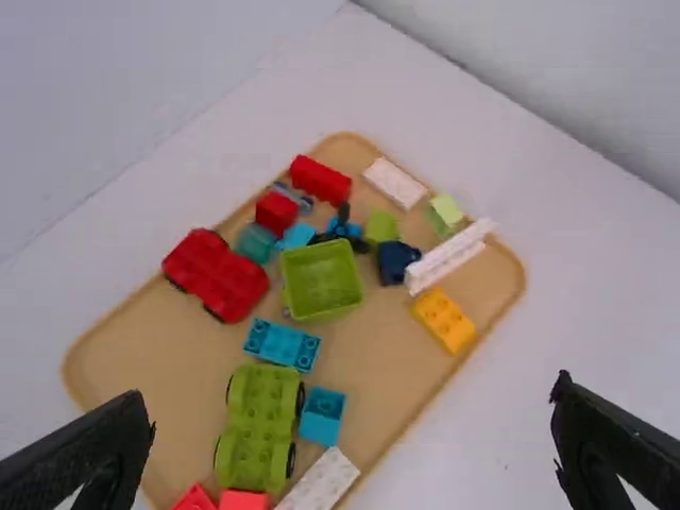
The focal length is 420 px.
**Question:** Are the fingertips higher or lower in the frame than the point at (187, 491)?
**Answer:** Higher.

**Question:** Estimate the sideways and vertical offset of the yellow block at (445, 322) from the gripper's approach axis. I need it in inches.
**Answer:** 3.4 inches to the right, 5.6 inches down.

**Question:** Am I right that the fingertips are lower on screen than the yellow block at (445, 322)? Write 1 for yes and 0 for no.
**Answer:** 1.

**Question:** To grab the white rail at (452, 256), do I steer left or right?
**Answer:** Right.

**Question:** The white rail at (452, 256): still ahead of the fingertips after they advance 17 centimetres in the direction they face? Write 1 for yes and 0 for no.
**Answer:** 1

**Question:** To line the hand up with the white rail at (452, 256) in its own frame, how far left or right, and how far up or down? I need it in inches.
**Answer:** 3.7 inches to the right, 3.6 inches down.

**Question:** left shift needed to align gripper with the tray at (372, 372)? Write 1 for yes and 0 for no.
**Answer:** 0

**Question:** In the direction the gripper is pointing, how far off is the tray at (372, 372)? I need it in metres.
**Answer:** 0.220 metres.

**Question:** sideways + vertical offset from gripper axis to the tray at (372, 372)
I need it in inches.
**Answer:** 0.8 inches to the right, 7.2 inches down.

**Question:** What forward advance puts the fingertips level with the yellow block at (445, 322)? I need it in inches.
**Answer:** 9.4 inches.

